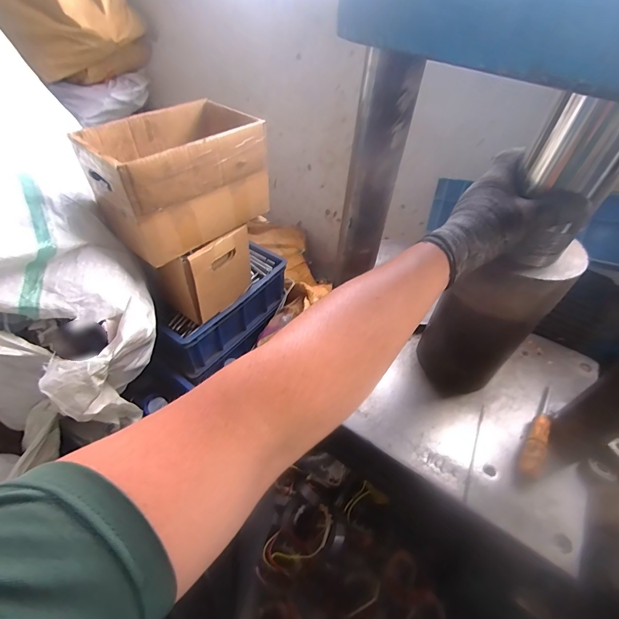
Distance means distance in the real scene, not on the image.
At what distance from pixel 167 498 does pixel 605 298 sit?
3.016 feet

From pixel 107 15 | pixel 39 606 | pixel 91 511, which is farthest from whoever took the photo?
pixel 107 15

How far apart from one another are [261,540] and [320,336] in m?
0.380

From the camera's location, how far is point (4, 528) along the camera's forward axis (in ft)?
0.490

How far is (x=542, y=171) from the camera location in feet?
1.125

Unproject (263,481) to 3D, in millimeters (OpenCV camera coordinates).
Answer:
(-30, 114, 222)

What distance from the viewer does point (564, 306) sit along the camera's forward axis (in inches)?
31.41

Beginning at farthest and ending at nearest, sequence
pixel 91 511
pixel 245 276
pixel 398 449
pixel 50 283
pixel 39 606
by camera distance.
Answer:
pixel 245 276 → pixel 50 283 → pixel 398 449 → pixel 91 511 → pixel 39 606

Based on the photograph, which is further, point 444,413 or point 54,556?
point 444,413

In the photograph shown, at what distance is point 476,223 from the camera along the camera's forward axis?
0.337 m

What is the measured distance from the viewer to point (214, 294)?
2.623ft

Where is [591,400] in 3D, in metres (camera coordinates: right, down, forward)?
(0.379, 0.122, 0.453)

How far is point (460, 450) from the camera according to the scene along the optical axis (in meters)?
0.493

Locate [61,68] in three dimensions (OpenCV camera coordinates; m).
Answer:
(-0.748, -0.727, 1.016)

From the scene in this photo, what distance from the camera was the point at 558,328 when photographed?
805 millimetres

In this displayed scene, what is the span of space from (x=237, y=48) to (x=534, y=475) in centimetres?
133.2

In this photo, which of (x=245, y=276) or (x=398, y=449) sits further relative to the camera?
(x=245, y=276)

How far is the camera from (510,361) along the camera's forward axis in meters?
0.608

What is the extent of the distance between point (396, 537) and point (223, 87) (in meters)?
1.404

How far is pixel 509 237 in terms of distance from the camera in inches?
12.87

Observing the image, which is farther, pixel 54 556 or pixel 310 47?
pixel 310 47

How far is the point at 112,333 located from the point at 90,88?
3.232ft

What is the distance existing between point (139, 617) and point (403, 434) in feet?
1.349
